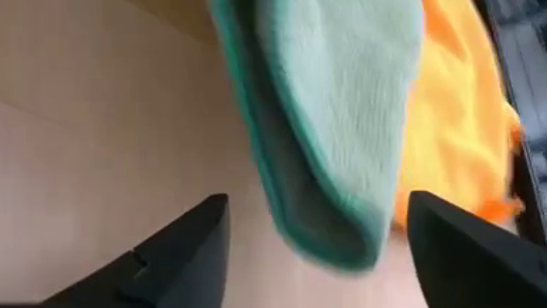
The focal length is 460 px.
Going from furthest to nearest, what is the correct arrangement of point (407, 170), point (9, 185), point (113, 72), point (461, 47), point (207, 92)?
point (461, 47)
point (407, 170)
point (207, 92)
point (113, 72)
point (9, 185)

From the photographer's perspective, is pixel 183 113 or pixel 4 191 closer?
pixel 4 191

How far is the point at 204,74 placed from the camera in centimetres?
15.5

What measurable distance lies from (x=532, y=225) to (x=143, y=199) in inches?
12.96

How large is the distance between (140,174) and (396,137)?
0.070 meters

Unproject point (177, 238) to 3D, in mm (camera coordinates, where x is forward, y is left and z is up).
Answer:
(80, 17, -14)

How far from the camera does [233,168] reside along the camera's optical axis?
15.2 cm

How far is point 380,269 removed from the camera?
200 millimetres

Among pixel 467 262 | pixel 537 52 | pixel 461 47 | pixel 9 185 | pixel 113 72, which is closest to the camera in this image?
pixel 467 262

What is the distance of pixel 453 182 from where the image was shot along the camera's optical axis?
214mm

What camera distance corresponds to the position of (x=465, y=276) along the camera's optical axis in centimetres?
8.0

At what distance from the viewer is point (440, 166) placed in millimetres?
206

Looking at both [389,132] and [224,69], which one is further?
[224,69]

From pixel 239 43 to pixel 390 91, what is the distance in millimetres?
47

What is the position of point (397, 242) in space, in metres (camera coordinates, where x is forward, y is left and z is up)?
(0.217, -0.058, -0.041)

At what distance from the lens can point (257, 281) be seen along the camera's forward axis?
0.478 feet

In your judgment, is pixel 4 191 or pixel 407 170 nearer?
pixel 4 191

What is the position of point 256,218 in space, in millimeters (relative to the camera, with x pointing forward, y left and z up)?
(153, 6, -21)

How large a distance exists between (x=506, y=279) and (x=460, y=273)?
14 mm

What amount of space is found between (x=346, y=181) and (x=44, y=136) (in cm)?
7.2

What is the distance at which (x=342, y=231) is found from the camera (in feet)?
0.342

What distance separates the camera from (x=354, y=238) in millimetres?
104

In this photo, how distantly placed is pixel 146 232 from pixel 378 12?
9.0cm
